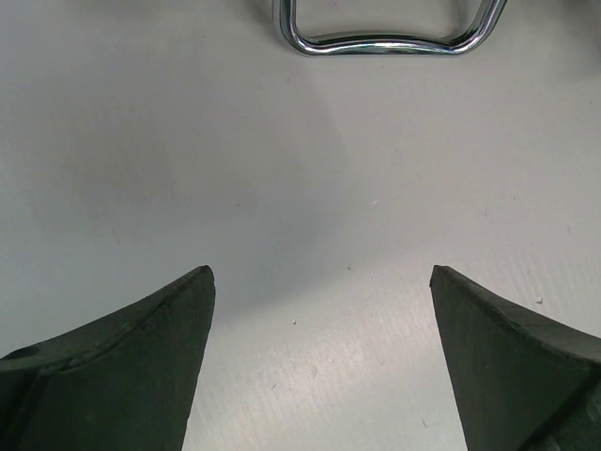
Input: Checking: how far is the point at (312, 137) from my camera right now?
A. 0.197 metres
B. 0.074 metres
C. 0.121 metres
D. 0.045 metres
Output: A.
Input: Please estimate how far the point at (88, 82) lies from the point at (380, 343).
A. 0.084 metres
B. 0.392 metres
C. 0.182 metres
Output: C.
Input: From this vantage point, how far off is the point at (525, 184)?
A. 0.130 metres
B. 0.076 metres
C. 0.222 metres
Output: C.
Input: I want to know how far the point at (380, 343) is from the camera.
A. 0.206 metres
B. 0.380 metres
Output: A.
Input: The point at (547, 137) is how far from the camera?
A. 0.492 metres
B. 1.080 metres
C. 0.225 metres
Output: C.
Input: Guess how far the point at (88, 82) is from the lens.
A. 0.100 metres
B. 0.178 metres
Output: B.
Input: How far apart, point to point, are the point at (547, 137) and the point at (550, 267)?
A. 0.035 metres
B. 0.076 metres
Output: B.
